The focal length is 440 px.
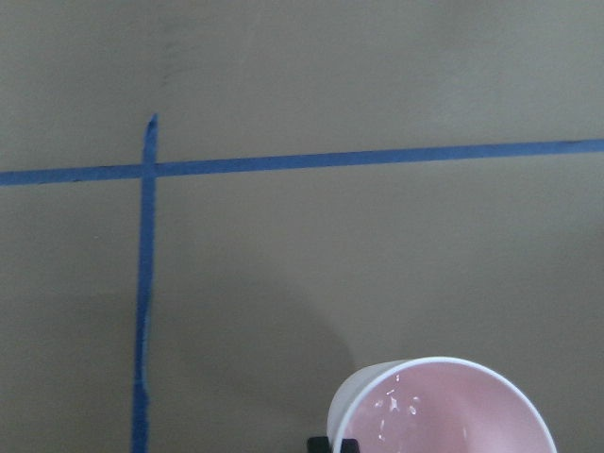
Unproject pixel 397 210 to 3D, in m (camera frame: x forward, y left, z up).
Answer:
(0.305, -0.066, 0.013)

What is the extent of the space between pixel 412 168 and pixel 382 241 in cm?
5.8

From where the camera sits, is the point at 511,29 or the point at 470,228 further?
the point at 511,29

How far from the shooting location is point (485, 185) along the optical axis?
31.1 cm

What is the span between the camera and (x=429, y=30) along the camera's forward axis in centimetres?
34.0

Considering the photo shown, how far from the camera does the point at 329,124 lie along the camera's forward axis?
31.9 cm

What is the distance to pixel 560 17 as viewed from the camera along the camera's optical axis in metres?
0.347

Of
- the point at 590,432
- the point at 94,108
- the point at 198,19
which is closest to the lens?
the point at 590,432

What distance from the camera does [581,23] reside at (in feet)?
1.136

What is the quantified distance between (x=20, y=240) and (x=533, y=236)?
34.7 centimetres

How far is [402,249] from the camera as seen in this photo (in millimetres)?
299

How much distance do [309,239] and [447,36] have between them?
0.194m

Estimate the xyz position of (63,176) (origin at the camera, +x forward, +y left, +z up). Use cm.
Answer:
(30.1, 16.4, 3.6)

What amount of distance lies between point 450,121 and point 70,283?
0.940 feet

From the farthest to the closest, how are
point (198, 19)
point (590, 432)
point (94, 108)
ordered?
point (198, 19)
point (94, 108)
point (590, 432)

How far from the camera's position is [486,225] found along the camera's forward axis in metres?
0.304

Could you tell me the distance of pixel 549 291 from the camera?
0.295 m

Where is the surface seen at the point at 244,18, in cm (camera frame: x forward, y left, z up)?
(33.6, 4.4, 16.1)

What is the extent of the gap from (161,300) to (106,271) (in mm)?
42

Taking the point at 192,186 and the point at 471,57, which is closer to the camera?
the point at 192,186

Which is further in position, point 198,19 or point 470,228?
point 198,19

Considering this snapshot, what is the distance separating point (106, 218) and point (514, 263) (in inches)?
10.96

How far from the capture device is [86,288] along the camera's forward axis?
0.936 feet
